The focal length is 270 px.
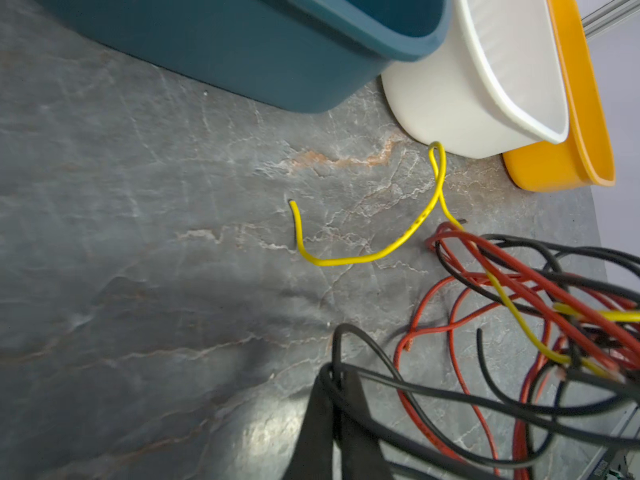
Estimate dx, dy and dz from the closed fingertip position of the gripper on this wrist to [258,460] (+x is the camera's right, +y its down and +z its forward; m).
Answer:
(-0.027, 0.031, 0.014)

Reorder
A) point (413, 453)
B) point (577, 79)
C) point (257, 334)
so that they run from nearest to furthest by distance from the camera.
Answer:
point (413, 453)
point (257, 334)
point (577, 79)

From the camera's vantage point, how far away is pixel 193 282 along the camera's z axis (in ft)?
0.342

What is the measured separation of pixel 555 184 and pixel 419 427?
10.33 inches

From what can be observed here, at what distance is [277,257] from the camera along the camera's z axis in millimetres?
124

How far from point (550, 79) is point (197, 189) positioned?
28.3 cm

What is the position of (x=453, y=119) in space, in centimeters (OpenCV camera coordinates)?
(8.1, -6.8, 15.9)

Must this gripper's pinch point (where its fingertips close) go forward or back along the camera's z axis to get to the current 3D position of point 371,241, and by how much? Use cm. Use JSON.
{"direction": "forward", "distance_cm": 6.4}

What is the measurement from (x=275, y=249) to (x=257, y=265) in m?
0.011

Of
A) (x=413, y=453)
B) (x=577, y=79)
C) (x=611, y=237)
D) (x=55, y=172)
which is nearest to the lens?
(x=413, y=453)

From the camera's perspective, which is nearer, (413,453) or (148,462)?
(413,453)

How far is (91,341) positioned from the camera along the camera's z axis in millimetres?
87

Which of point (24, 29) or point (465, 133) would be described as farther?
point (465, 133)

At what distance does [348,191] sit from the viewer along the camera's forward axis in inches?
6.06

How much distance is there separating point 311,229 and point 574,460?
380 millimetres

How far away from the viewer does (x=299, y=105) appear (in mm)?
125

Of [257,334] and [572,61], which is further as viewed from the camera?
[572,61]

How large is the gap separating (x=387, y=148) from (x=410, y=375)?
0.134m

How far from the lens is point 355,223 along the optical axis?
0.153 m

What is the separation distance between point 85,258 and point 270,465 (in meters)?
0.098

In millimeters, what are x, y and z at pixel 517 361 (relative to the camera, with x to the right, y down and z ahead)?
(178, 103, 238)

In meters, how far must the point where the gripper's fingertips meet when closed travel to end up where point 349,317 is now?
0.050

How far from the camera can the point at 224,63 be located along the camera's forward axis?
0.097m

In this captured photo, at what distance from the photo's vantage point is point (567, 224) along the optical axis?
0.388 meters

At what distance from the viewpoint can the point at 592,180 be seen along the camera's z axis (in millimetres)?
235

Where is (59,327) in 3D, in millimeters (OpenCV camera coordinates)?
(-77, 24, 83)

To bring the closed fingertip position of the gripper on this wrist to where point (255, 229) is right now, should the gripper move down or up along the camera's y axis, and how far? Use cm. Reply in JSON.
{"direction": "up", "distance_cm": 5.4}
